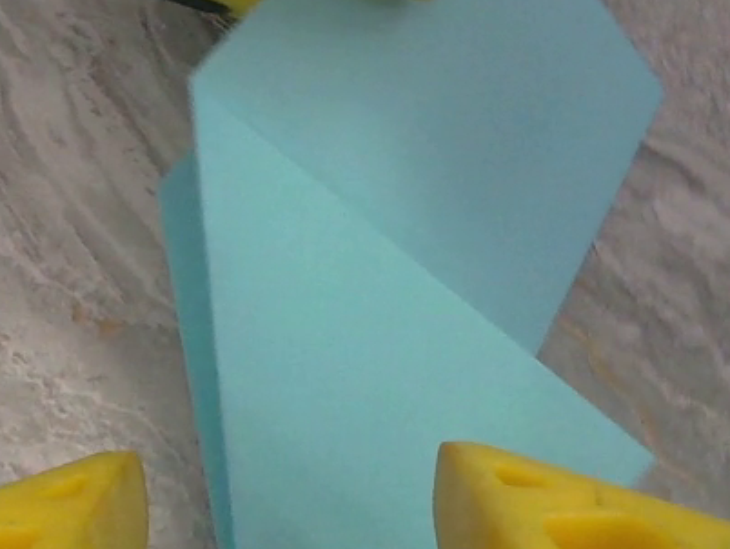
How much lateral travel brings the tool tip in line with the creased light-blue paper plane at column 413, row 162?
2.5 cm to the right

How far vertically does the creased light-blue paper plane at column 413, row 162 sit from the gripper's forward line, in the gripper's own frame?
2.1 cm up

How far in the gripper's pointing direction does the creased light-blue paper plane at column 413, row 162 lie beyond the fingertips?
about 6.3 cm

